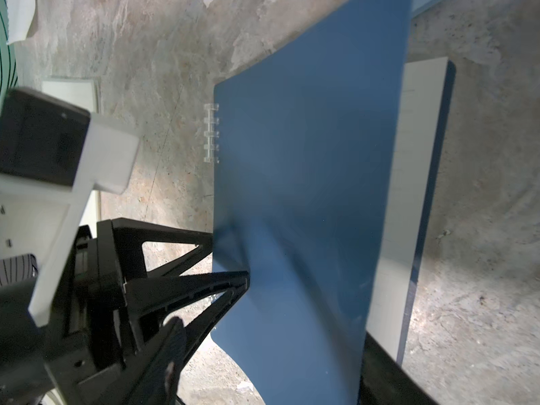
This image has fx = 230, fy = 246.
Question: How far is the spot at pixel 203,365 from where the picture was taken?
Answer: about 23.5 cm

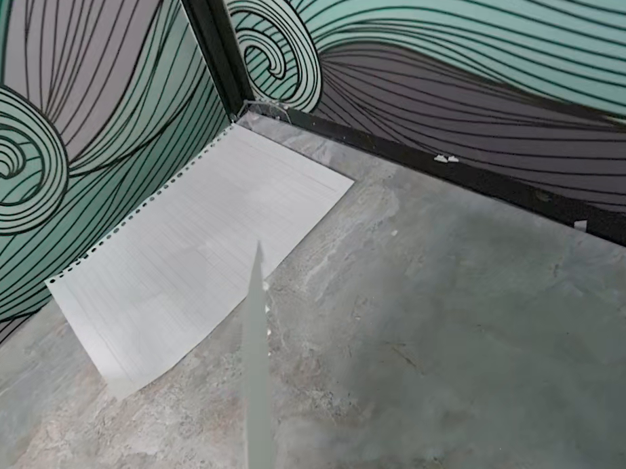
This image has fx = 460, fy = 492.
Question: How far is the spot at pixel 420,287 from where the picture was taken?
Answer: about 34.5 cm

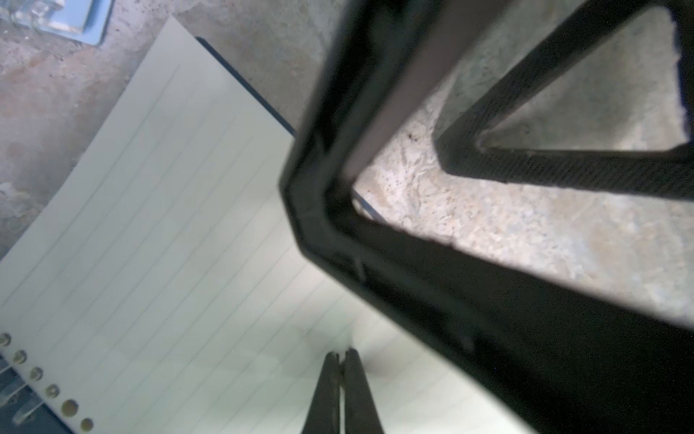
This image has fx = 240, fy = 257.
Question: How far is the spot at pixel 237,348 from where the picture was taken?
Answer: about 9.2 cm

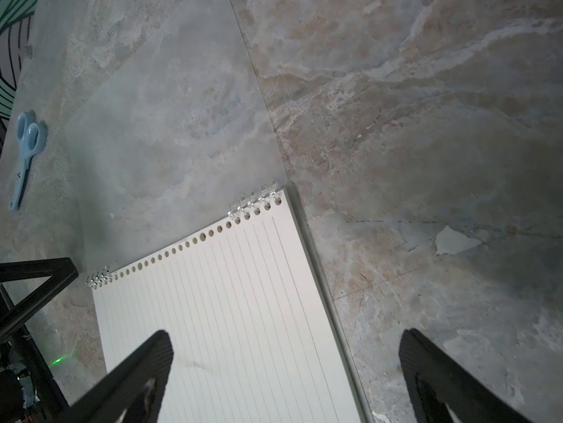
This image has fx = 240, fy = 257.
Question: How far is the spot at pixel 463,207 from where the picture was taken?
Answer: about 13.5 cm

